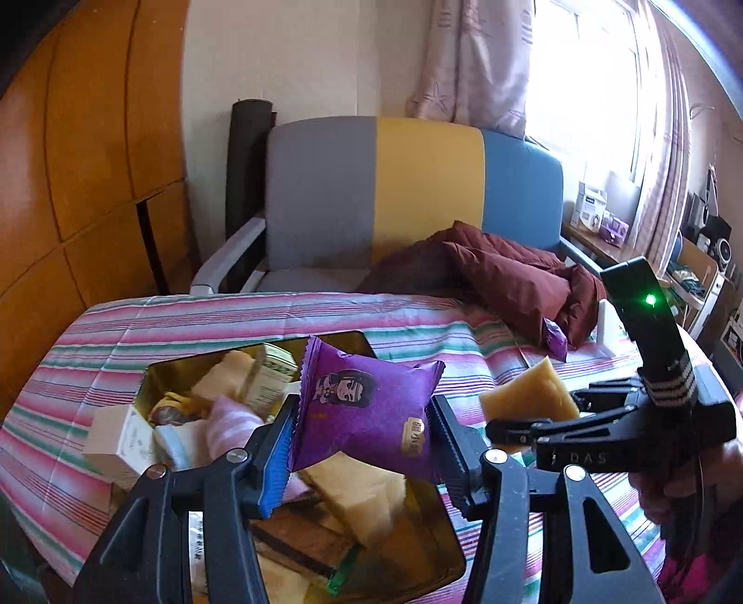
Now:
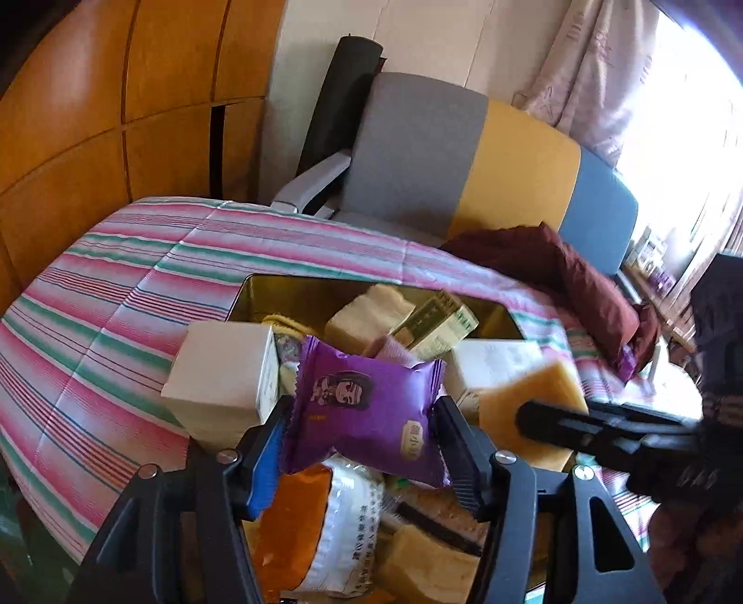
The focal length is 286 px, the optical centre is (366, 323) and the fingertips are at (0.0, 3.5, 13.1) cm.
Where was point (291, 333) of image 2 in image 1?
[173, 404]
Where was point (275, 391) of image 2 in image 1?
[149, 446]
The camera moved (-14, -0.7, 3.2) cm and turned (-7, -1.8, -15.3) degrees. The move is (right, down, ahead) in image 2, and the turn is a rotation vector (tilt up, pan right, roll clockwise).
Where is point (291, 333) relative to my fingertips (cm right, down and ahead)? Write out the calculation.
Same point in image 1: (173, 404)
Lens distortion: too large to triangulate
Depth ≈ 20.5 cm
Right of the camera = (x - centre x) · depth / focal length = (291 - 366) · 20.5 / 286 = -5.4 cm
Down from the camera = (y - centre y) · depth / focal length = (333 - 323) · 20.5 / 286 = 0.7 cm
Offset = (right, down, depth) - fingertips = (-5.4, 0.7, 20.5) - (0.0, 3.5, 13.1) = (-5.4, -2.8, 7.4) cm
Between the fingers? no
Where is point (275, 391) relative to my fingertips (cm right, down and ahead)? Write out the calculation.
Same point in image 1: (149, 446)
Lens distortion: too large to triangulate
Depth ≈ 14.6 cm
Right of the camera ≈ -4.9 cm
Down from the camera ≈ 3.7 cm
Offset = (right, down, depth) - fingertips = (-4.9, 3.7, 14.6) - (0.0, 3.5, 13.1) = (-4.9, 0.2, 1.5) cm
Between the fingers? maybe
